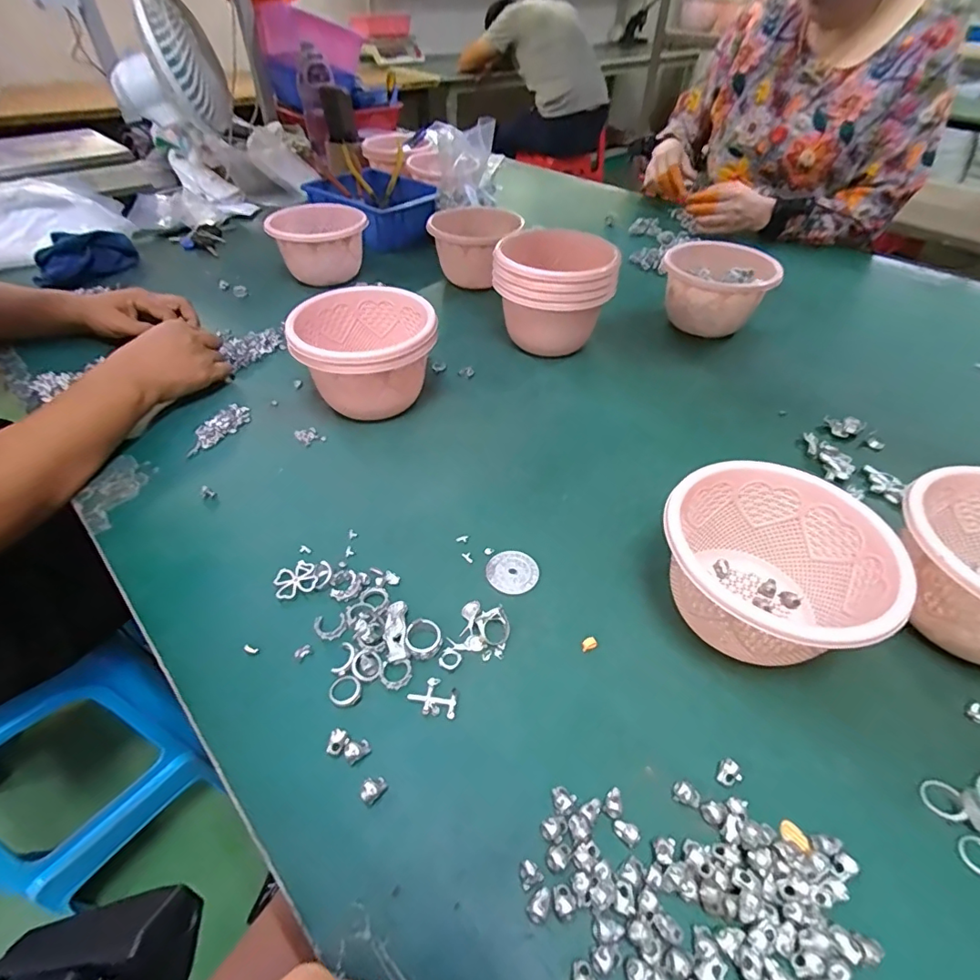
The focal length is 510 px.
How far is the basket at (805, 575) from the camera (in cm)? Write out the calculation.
Opposite edges: (668, 572), (915, 574)
Real span ~ 18.2 cm
Apparent span = sqrt((915 - 668)**2 + (574 - 572)**2) = 247 px
Distance from the camera = focal length * real span / apparent span = 510 * 18.2 / 247 = 37.6 cm
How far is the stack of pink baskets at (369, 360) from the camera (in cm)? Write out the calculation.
Opposite edges: (283, 332), (438, 332)
Real span ~ 17.3 cm
Apparent span = 438 - 283 = 155 px
Distance from the camera = focal length * real span / apparent span = 510 * 17.3 / 155 = 56.9 cm
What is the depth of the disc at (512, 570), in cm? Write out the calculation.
Opposite edges: (484, 573), (540, 573)
Real span ~ 4.6 cm
Apparent span = 540 - 484 = 56 px
Distance from the camera = focal length * real span / apparent span = 510 * 4.6 / 56 = 41.9 cm
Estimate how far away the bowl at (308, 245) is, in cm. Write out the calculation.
Opposite edges: (263, 224), (367, 224)
Real span ~ 17.0 cm
Apparent span = 367 - 263 = 104 px
Distance from the camera = focal length * real span / apparent span = 510 * 17.0 / 104 = 83.4 cm
